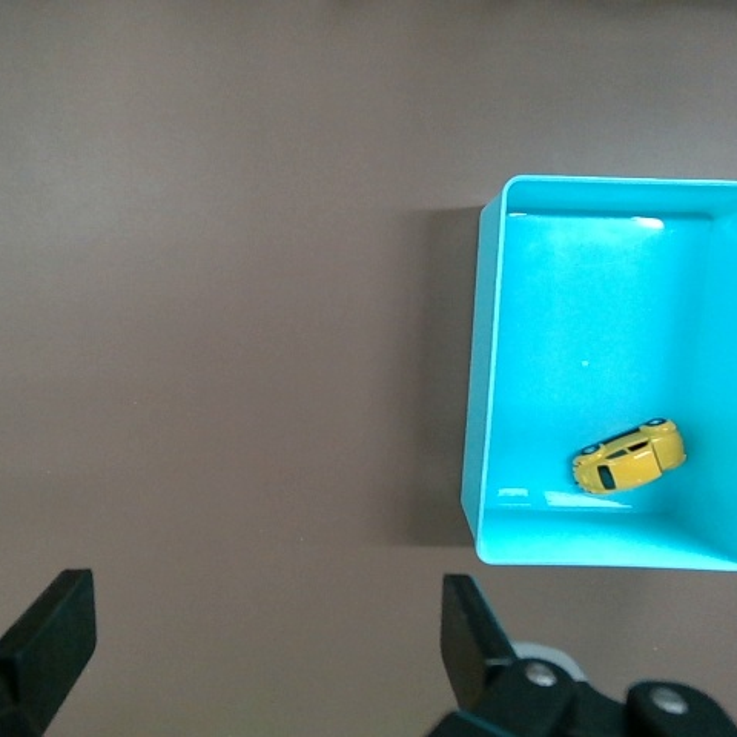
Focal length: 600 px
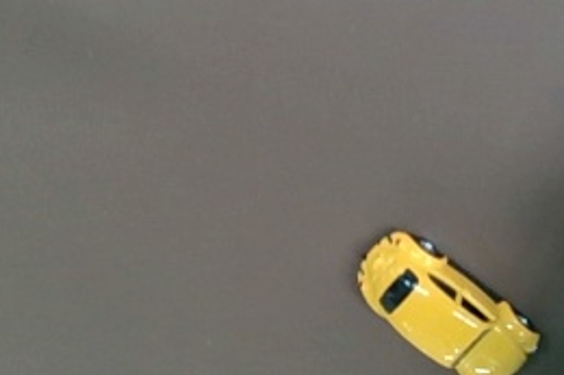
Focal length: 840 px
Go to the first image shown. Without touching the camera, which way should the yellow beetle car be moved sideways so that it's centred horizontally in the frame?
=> left
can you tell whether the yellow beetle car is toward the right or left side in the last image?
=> right
